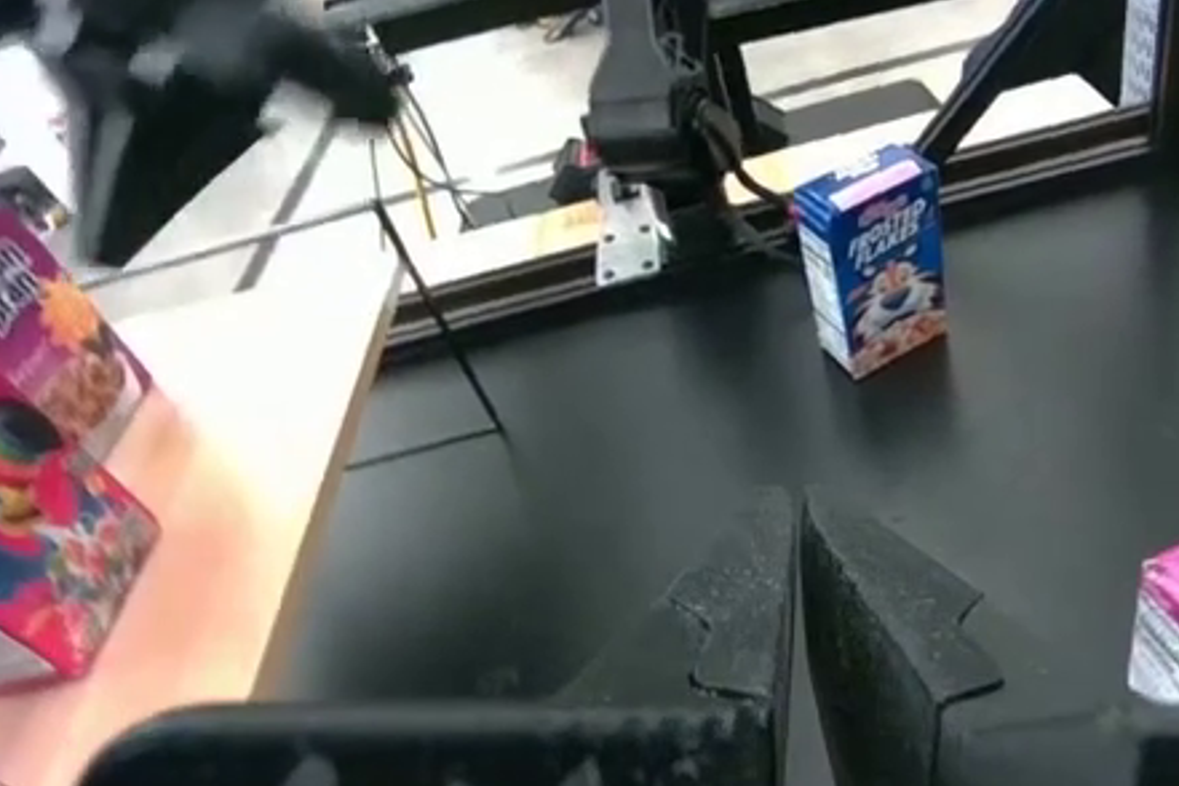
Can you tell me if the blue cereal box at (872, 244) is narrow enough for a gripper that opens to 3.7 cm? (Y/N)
N.

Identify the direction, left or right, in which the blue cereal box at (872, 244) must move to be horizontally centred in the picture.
Left.

